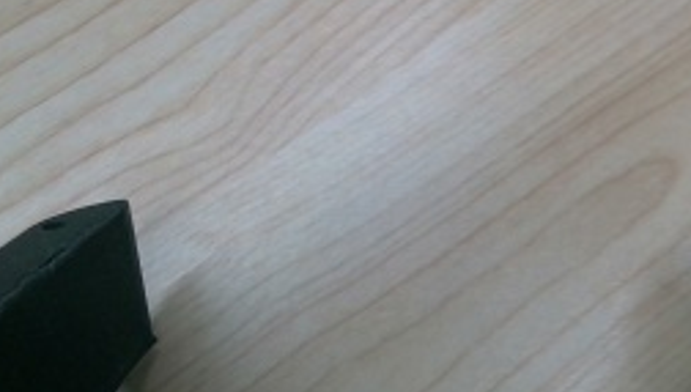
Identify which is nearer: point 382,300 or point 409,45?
point 382,300

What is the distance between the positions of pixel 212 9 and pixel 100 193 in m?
0.046

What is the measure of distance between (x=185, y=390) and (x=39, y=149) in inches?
2.15

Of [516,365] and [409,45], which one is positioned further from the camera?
[409,45]

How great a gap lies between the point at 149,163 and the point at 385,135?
0.045 meters

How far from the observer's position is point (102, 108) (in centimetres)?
12.2

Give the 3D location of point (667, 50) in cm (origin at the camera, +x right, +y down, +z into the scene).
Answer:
(6.6, -3.0, 11.8)

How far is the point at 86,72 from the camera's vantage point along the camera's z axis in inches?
4.93

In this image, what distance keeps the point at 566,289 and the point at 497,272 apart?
0.040ft

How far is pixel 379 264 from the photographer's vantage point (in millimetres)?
105

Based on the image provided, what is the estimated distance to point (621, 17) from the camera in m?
0.122

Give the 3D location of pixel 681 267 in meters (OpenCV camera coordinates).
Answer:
(0.060, 0.013, 0.100)

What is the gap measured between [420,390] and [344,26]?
0.247ft

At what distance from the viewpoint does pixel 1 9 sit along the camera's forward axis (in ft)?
0.432

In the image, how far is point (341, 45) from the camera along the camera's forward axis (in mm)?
125

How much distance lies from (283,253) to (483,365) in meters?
0.040

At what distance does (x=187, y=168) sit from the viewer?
11.5 cm

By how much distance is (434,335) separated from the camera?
9.9 centimetres

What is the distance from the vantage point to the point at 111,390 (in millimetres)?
79

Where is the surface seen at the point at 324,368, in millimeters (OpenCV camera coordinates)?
(-3, 29, 98)
